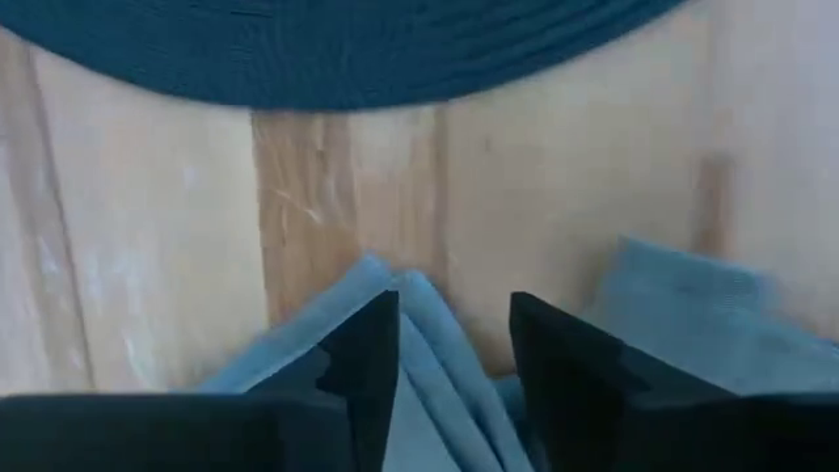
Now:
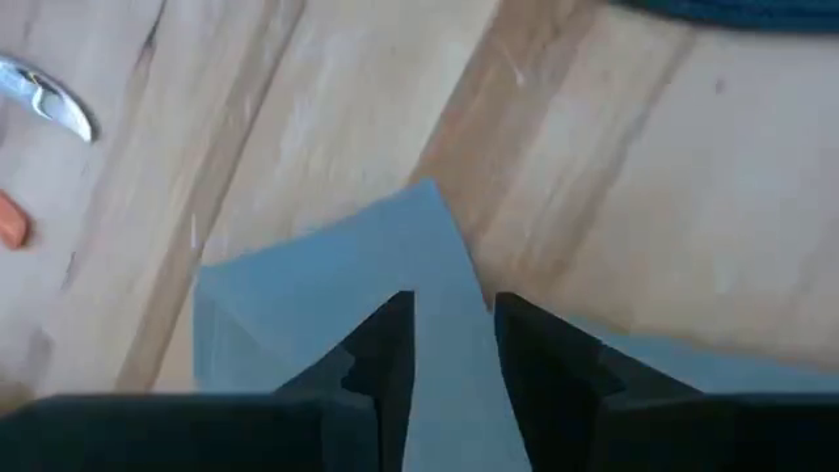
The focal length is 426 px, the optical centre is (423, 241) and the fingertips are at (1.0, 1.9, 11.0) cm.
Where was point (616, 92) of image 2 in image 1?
[406, 186]
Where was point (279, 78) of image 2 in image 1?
[89, 313]
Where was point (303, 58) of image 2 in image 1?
[101, 290]
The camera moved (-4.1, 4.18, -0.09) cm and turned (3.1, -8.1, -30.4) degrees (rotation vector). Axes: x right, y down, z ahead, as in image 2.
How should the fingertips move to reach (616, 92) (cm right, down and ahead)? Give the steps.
Match in image 1: (406, 186)
Lens distortion: small
Corrected for the turn = (406, 186) rotated by (-3.1, 8.1, 30.4) degrees = (488, 223)
Parallax in y = 223 - 92 = 131 px
Pixels from centre = 223 - 241 = -18 px
Depth = (focal length * move down - pixels from centre * move ahead) / parallax = (426 * 4.18 - (-18) * (-0.09)) / 131 = (1780.68 - 1.62) / 131 = 1779.06 / 131 = 13.6 cm
Right of the camera = (x - centre x) * depth / focal length = (616 - 423) * 13.6 / 426 = 6.2 cm
Down from the camera = (y - centre y) * depth / focal length = (92 - 241) * 13.6 / 426 = -4.8 cm
From the fingertips = (right, down, depth) - fingertips = (6.2, -4.8, 13.6) - (1.0, 1.9, 11.0) = (5.2, -6.7, 2.6) cm
Between the fingers? no
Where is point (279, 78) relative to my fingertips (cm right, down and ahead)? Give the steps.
Match in image 1: (89, 313)
Lens distortion: small
Corrected for the turn = (89, 313) rotated by (-3.1, 8.1, 30.4) degrees = (178, 180)
Parallax in y = 180 - 78 = 102 px
Pixels from centre = 180 - 241 = -61 px
Depth = (focal length * move down - pixels from centre * move ahead) / parallax = (426 * 4.18 - (-61) * (-0.09)) / 102 = (1780.68 - 5.49) / 102 = 1775.19 / 102 = 17.4 cm
Right of the camera = (x - centre x) * depth / focal length = (279 - 423) * 17.4 / 426 = -5.9 cm
Down from the camera = (y - centre y) * depth / focal length = (78 - 241) * 17.4 / 426 = -6.7 cm
From the fingertips = (right, down, depth) - fingertips = (-5.9, -6.7, 17.4) - (1.0, 1.9, 11.0) = (-6.9, -8.6, 6.4) cm
Between the fingers? no
